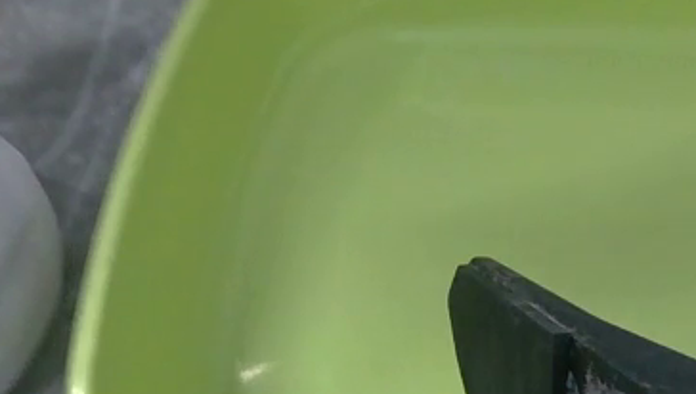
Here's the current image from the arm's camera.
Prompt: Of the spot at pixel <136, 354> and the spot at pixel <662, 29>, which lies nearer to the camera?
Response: the spot at pixel <136, 354>

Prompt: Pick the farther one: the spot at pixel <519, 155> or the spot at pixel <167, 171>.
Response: the spot at pixel <519, 155>

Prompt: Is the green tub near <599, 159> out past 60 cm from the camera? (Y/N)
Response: N

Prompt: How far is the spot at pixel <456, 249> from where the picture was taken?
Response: approximately 35.2 cm

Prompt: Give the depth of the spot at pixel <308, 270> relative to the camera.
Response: approximately 35.7 cm

